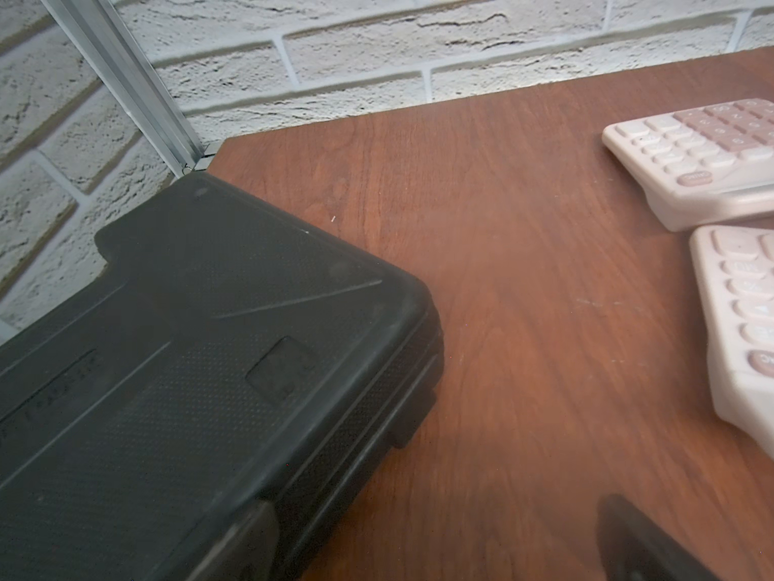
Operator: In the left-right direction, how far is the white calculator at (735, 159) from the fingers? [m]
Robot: Right by 0.179 m
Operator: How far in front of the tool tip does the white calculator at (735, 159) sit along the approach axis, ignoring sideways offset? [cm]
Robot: ~16.1 cm
